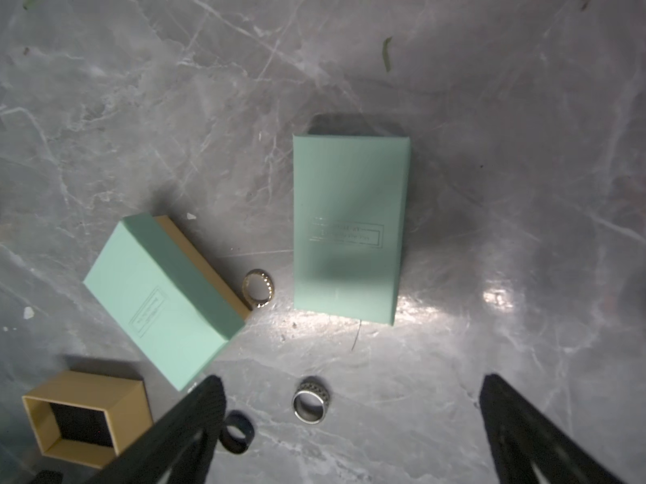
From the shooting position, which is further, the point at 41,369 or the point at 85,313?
the point at 41,369

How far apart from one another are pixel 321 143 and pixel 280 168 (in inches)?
1.30

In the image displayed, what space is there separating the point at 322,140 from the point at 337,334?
0.098m

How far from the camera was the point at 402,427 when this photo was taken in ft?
0.513

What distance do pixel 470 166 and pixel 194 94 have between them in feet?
0.473

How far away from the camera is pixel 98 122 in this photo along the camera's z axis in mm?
172

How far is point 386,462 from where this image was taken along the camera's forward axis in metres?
0.165

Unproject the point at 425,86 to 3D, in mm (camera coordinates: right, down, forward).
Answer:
(45, -64, 115)

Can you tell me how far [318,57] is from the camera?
12.6 cm

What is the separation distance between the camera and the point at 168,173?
0.165m

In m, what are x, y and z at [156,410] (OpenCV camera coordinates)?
(-0.124, 0.118, 0.217)

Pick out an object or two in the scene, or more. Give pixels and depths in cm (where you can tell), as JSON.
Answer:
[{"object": "closed mint-green box", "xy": [162, 302], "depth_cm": 15.0}, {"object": "gold-toned studded ring", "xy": [258, 288]}, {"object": "loose mint-green lid", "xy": [349, 228], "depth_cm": 12.4}]

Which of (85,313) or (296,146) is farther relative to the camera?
(85,313)

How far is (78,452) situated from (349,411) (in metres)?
0.210

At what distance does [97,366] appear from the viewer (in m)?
0.226

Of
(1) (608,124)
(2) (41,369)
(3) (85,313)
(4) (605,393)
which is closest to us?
(1) (608,124)

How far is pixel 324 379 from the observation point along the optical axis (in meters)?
0.165

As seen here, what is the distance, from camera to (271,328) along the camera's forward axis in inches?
6.63
